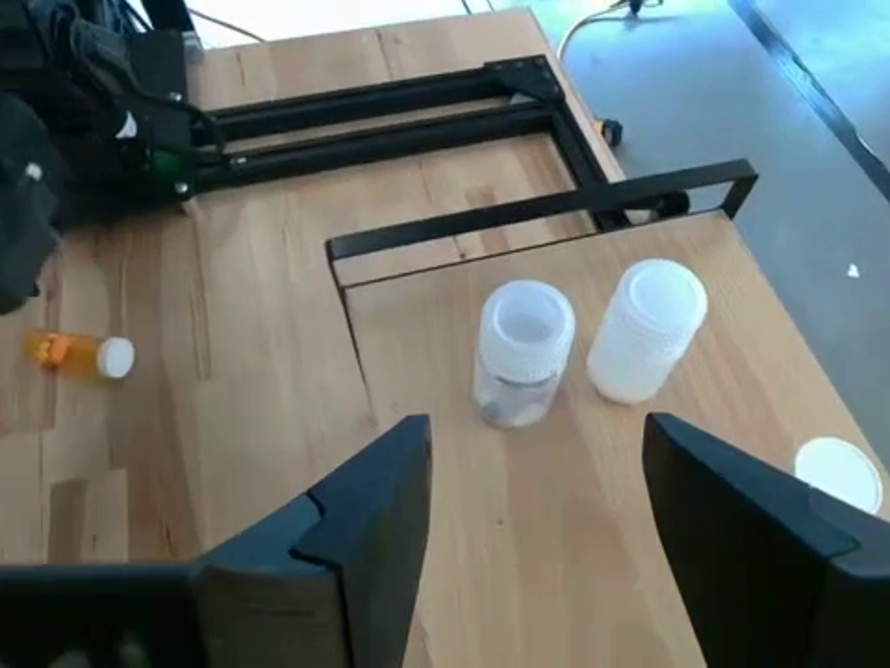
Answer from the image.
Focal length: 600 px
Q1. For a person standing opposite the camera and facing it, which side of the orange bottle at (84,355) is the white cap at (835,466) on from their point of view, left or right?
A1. left

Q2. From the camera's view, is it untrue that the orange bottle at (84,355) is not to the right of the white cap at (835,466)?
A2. no

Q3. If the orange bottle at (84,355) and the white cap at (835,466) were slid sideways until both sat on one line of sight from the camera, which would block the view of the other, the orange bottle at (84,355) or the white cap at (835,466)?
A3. the white cap

